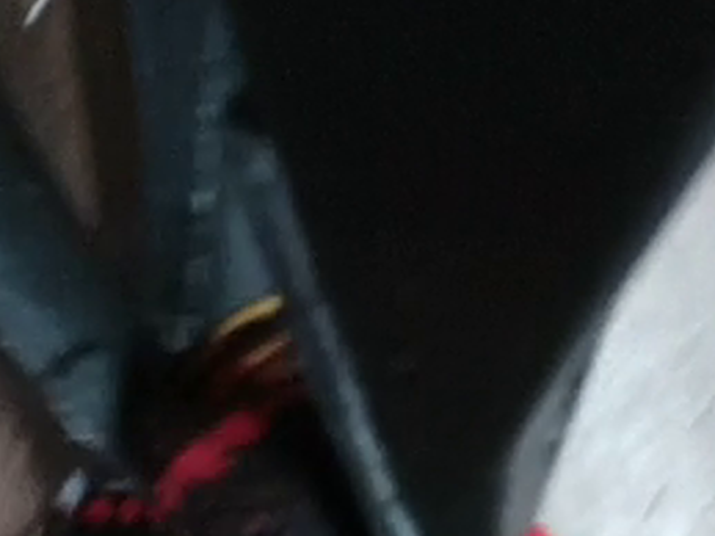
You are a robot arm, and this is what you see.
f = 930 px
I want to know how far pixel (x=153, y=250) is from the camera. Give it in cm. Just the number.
8.7
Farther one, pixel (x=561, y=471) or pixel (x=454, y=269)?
pixel (x=561, y=471)
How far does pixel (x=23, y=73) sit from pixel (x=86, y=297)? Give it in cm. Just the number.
3.0
